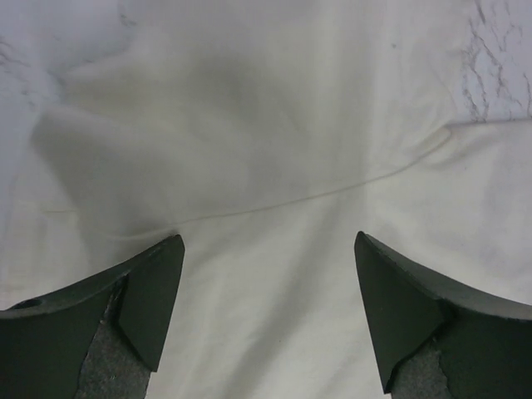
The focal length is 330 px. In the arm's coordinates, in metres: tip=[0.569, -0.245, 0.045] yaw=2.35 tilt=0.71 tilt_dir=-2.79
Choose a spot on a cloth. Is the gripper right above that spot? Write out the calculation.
Cloth: at (267, 130)
Spot straight below the gripper: (251, 225)
Error right in the picture ~ 0.008 m
Error up in the picture ~ 0.048 m
Picture right, in the arm's axes = (cos(yaw), sin(yaw)) = (cos(2.35), sin(2.35)) = (-0.703, 0.711)
Picture up, in the arm's axes = (-sin(yaw), cos(yaw)) = (-0.711, -0.703)
Move = error right * picture right + error up * picture up = 0.008 * (-0.703, 0.711) + 0.048 * (-0.711, -0.703) = (-0.040, -0.028) m
Goal = tip + move = (0.569, -0.245) + (-0.040, -0.028) = (0.529, -0.273) m
Length of the move = sqrt((-0.040)**2 + (-0.028)**2) = 0.049 m
Lined up (within 0.02 m)? 0.049 >= 0.02, so no
